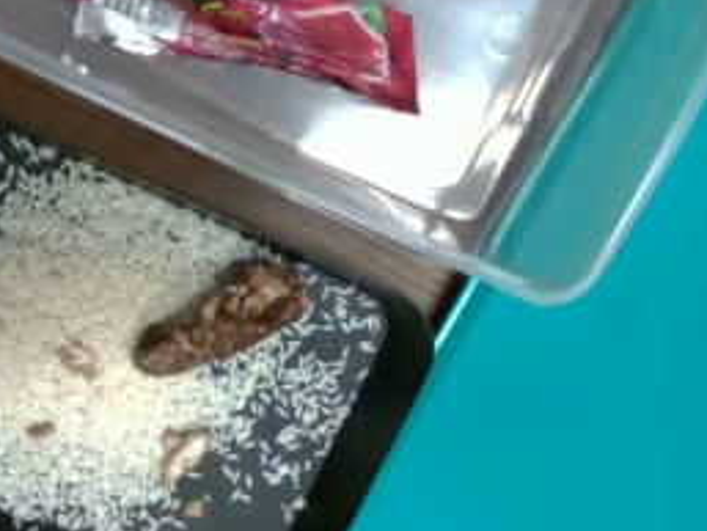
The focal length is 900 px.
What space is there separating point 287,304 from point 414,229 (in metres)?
0.06

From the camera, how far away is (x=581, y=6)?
37.3cm

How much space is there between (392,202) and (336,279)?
0.04 m

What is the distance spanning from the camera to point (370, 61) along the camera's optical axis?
344 mm

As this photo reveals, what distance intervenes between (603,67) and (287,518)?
0.779ft

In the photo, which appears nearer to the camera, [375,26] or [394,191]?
[375,26]

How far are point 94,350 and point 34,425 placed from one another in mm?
41

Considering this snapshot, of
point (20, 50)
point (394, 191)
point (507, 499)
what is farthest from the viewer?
point (507, 499)

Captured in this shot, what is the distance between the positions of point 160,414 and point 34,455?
5.5cm

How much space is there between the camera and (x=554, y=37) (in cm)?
37.4

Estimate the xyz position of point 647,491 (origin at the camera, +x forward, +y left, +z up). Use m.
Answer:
(0.425, -0.142, -0.109)

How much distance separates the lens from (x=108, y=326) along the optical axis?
0.36m

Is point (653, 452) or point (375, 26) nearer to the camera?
point (375, 26)

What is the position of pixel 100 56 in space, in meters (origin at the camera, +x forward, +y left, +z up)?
(0.346, 0.096, 0.079)

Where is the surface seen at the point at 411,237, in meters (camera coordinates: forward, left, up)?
(0.365, -0.024, 0.011)

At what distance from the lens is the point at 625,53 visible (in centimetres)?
36.6

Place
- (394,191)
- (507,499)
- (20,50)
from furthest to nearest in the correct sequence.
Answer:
(507,499) → (394,191) → (20,50)

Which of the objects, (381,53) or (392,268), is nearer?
(381,53)

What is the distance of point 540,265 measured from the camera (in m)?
0.32

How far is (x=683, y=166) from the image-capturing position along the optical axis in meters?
0.40

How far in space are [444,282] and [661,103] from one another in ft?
0.43

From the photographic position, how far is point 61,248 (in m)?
0.36

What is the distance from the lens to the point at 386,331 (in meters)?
0.39
